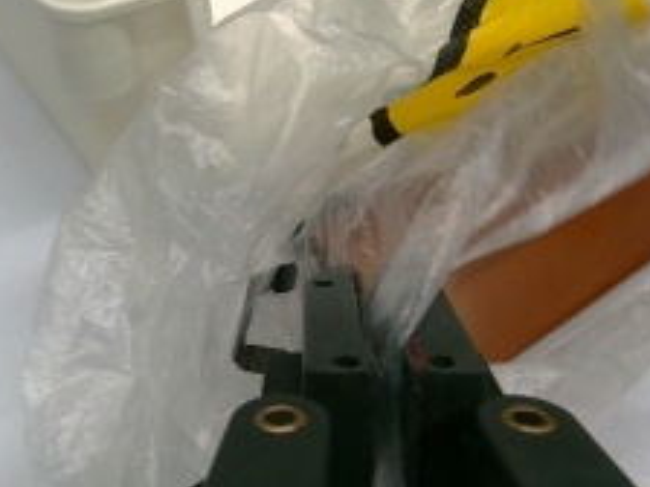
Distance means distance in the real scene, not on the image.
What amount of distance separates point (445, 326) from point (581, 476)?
0.03 meters

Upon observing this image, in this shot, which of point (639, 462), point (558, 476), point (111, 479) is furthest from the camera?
point (639, 462)

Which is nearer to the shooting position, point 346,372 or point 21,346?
point 346,372

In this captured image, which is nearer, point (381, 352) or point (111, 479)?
point (381, 352)

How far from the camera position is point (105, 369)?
163 millimetres

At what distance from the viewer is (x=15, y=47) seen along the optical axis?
0.706 feet

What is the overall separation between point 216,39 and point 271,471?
12.1 centimetres

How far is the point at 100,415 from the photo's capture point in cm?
15.6

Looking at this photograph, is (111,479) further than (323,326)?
Yes

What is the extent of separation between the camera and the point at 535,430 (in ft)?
0.22

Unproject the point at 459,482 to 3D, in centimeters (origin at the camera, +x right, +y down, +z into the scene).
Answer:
(1.6, 2.9, 7.5)

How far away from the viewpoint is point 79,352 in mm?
165

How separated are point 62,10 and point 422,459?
12.1cm

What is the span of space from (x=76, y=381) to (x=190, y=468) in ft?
0.14

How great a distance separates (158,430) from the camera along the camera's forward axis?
0.494ft

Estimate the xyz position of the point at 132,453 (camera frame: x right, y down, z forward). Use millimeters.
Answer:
(-47, 51, 149)

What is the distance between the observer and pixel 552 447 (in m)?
0.06

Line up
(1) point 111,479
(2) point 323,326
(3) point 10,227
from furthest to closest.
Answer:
(3) point 10,227
(1) point 111,479
(2) point 323,326

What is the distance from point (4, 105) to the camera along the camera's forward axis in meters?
0.23

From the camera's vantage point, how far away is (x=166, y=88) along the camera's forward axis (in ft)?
0.52

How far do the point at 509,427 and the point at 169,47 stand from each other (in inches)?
4.99

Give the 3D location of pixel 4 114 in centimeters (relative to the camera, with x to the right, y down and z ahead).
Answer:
(-11.6, -4.6, 22.7)

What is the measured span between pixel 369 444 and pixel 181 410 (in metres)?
0.09
